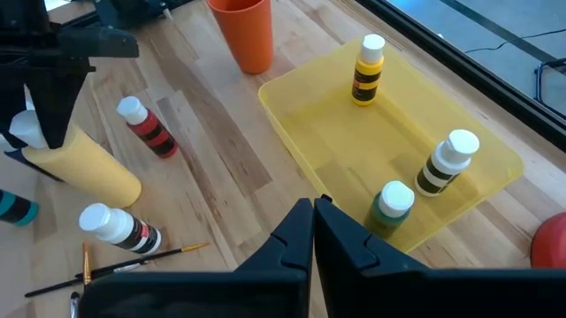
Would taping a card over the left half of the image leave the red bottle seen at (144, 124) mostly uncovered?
no
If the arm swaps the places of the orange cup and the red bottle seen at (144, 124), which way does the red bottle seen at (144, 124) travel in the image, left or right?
right
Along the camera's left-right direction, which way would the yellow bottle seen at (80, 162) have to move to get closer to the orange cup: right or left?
right
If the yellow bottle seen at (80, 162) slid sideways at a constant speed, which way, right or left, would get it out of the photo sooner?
left
